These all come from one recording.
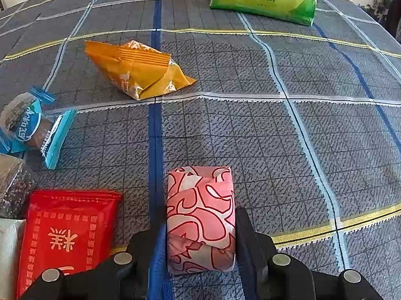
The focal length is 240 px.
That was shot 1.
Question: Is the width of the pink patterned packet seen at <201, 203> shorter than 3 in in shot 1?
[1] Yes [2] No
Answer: [1]

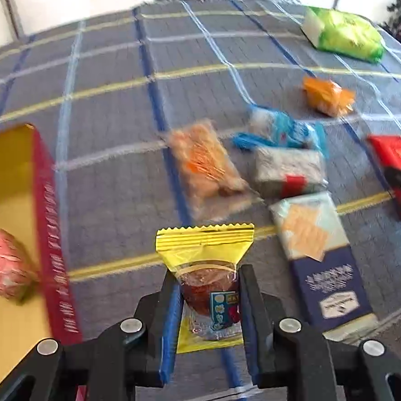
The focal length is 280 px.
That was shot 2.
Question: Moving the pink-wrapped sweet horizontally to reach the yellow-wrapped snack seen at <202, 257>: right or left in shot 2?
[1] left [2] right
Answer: [2]

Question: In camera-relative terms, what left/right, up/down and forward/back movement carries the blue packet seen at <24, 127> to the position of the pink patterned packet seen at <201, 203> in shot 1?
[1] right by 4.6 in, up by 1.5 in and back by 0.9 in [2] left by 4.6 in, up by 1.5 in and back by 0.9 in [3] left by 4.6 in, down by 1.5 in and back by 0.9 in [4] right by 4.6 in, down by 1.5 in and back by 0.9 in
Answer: [4]

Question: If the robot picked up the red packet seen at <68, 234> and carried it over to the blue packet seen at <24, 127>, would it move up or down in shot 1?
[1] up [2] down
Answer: [1]

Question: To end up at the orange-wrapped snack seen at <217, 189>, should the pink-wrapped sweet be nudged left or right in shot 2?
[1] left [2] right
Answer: [2]

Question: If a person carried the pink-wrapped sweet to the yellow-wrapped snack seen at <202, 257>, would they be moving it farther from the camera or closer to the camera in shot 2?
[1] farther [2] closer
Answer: [2]

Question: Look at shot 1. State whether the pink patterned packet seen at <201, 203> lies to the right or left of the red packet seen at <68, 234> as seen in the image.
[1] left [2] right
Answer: [2]

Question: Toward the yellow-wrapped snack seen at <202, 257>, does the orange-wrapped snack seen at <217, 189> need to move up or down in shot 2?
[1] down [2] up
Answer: [1]

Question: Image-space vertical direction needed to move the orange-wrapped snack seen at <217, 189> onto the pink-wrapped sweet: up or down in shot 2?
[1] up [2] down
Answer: [2]

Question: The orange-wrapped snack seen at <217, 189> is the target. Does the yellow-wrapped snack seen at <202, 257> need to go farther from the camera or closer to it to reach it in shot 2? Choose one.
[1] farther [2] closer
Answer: [1]

